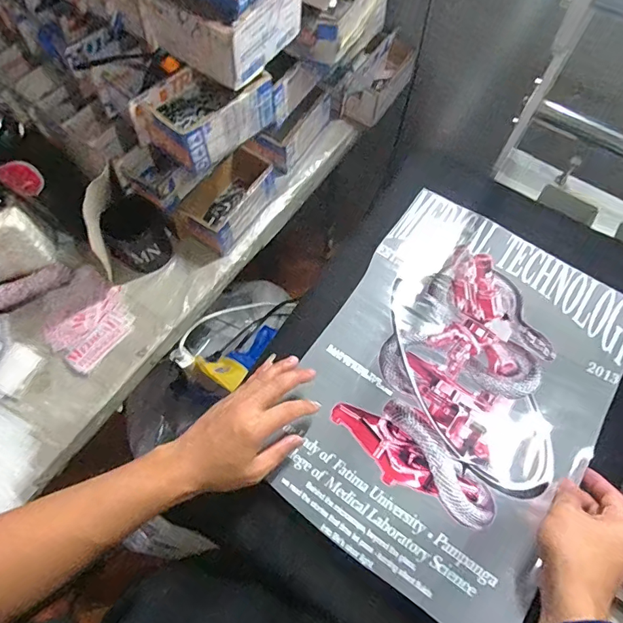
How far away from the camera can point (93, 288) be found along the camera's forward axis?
0.711 m

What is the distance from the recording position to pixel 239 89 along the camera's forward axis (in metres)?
0.569

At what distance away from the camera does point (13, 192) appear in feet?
2.046

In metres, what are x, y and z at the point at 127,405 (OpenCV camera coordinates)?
(-0.333, 0.171, 0.801)

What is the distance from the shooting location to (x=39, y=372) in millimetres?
667

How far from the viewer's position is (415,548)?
0.443 m

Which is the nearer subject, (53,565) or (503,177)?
(53,565)

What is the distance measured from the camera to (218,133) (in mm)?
580

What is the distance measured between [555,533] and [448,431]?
140 mm

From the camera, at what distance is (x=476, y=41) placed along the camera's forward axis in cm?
80.3

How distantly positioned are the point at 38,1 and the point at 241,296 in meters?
0.573

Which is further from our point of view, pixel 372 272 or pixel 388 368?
pixel 372 272

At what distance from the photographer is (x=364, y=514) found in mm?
461

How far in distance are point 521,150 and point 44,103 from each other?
822 mm

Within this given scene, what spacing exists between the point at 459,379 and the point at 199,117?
0.468 meters

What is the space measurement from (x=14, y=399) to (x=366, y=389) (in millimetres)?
517

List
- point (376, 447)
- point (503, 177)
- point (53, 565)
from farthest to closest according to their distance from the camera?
point (503, 177)
point (376, 447)
point (53, 565)

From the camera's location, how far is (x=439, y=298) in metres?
0.568

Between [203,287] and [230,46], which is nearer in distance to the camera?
[230,46]

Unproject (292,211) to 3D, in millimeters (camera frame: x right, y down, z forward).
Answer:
(-34, -184, 813)

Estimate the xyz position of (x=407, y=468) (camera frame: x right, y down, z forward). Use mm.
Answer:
(104, 170, 479)

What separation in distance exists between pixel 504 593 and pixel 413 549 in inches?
3.43

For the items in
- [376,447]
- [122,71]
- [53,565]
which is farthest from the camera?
[122,71]
